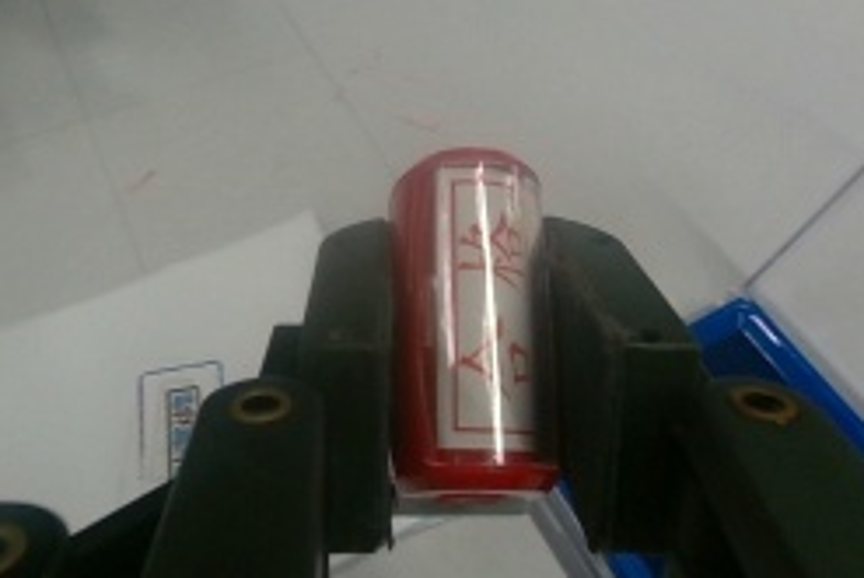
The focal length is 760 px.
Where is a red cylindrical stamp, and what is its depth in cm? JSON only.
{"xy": [473, 457], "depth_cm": 8.3}
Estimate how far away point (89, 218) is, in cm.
25.8
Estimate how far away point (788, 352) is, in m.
0.212
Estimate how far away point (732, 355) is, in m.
0.213
